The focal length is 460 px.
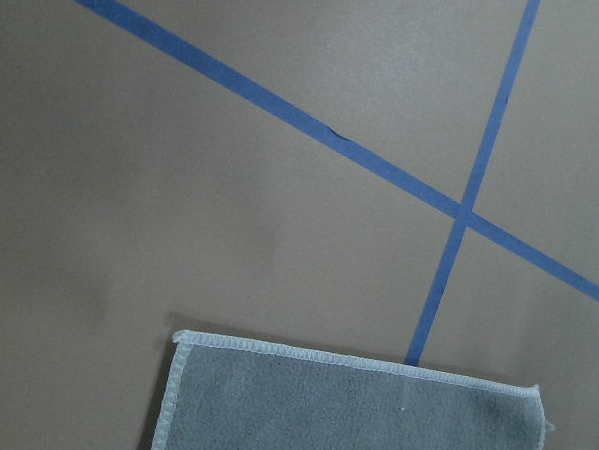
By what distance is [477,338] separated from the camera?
29.0cm

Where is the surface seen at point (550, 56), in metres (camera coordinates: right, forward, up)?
(0.172, 0.316, 0.115)

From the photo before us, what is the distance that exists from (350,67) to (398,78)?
0.103 feet

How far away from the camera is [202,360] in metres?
0.224

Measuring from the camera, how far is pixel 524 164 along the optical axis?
1.003ft

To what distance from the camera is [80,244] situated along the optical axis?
0.206m

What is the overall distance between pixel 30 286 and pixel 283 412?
13.5 centimetres

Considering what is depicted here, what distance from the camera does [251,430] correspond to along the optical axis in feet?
0.767

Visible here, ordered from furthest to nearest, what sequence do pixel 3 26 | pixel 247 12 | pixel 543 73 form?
pixel 543 73 → pixel 247 12 → pixel 3 26

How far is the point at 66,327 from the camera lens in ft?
0.668

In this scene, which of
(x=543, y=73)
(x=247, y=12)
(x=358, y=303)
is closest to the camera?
(x=247, y=12)

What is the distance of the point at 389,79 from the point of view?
0.875ft

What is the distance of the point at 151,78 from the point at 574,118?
0.283 meters

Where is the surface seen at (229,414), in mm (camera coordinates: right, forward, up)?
(-35, 229, -94)

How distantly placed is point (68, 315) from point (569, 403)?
327mm

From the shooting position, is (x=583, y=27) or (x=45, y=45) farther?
(x=583, y=27)

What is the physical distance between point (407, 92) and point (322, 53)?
0.186 ft

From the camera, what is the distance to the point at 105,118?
21.0 cm

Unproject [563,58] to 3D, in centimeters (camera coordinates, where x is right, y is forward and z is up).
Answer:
(18.3, 32.0, 11.6)

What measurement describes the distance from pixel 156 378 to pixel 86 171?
0.100 metres

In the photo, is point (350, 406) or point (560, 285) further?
point (560, 285)

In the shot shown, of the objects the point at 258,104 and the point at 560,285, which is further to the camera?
the point at 560,285

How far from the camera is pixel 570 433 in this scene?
323mm
